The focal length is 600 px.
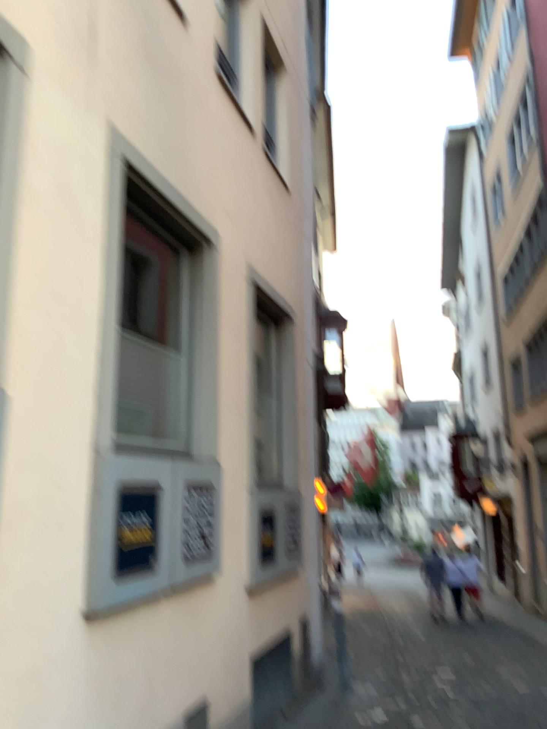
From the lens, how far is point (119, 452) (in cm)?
301

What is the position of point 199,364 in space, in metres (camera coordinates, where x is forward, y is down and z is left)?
(4.15, 0.05, 0.50)

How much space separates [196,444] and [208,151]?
7.04 feet

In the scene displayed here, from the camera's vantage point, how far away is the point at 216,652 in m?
4.01

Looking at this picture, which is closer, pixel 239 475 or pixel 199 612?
pixel 199 612

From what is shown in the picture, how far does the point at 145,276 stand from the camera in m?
3.91

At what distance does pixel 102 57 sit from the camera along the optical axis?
10.3ft

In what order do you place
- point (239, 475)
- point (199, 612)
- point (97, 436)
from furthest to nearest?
1. point (239, 475)
2. point (199, 612)
3. point (97, 436)

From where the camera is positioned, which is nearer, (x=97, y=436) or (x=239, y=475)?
(x=97, y=436)

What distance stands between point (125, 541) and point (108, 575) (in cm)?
20

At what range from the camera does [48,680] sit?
2428mm

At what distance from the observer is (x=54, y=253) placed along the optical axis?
2.63 m

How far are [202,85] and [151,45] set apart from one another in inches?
32.3

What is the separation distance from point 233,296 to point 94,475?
2.23 meters

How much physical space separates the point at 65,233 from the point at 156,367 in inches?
54.0

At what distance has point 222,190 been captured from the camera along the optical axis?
4.64 meters

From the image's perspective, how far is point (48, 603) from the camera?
2.46 metres

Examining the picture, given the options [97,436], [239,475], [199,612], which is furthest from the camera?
[239,475]

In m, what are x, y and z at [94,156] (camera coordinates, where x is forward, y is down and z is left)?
(3.00, -0.99, 0.89)

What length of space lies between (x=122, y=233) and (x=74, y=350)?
48.6 inches

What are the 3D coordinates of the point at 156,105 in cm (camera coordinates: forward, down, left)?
(371, -155, 71)

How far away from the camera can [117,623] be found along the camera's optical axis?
114 inches
